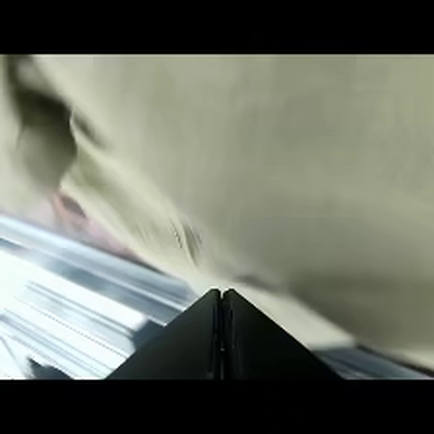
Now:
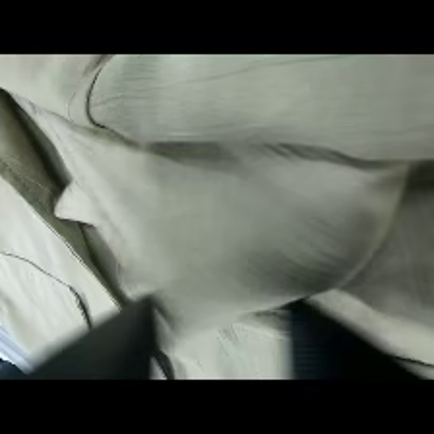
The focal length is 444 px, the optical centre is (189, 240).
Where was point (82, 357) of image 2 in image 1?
on the gripper
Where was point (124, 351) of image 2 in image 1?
on the gripper
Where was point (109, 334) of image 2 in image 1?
on the gripper
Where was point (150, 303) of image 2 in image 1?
on the gripper
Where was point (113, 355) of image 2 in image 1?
on the gripper
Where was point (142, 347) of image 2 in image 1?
on the gripper
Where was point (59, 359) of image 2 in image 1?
on the gripper
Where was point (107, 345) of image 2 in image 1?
on the gripper
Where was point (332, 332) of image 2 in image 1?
on the gripper
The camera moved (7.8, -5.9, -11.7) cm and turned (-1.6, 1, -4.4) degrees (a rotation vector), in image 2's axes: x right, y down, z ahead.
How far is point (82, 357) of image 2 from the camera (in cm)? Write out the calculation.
In image 1: it moves with the camera, so can't triangulate
Estimated depth ~ 11.3 cm
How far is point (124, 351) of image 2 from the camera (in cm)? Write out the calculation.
In image 1: it moves with the camera, so can't triangulate
Estimated depth ~ 12.9 cm
